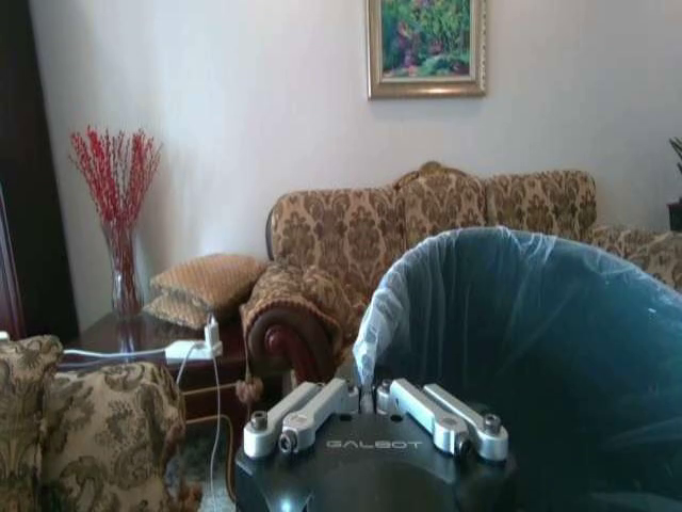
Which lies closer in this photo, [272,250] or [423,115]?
[272,250]

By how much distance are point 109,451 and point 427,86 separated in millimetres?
2131

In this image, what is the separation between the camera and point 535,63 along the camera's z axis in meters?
2.33

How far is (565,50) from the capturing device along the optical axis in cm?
236.3

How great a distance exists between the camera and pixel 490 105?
7.560ft

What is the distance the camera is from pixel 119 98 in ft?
6.24

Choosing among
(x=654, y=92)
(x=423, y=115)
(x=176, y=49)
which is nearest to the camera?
(x=176, y=49)

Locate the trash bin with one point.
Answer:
[533,352]

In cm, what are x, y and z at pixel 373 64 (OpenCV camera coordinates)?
(17.5, -89.4, 212.9)

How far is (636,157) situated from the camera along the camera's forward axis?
2536 mm

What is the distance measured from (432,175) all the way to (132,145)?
1690mm

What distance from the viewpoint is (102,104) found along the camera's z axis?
1.89 metres

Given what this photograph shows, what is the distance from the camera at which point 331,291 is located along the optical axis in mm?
1484

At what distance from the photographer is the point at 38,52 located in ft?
5.93

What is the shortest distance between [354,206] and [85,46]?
1573 millimetres

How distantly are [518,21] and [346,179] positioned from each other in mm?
1400

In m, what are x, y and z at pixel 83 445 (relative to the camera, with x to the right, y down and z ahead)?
(-0.523, 0.280, 0.688)
